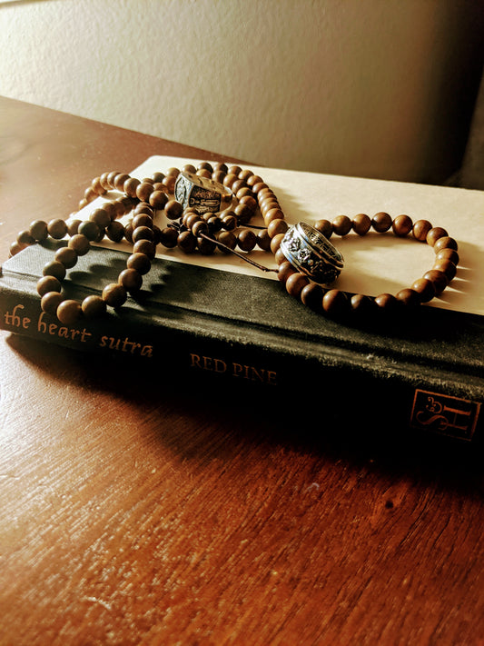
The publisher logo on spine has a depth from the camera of 23.8 centimetres.
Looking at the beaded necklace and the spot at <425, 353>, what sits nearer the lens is the spot at <425, 353>.
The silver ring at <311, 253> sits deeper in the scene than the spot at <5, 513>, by 4.9 centimetres.
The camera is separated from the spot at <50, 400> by 26.4 centimetres.
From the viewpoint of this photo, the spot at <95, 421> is 25.6 centimetres away.
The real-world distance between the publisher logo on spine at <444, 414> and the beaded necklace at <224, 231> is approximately 12.5 centimetres.
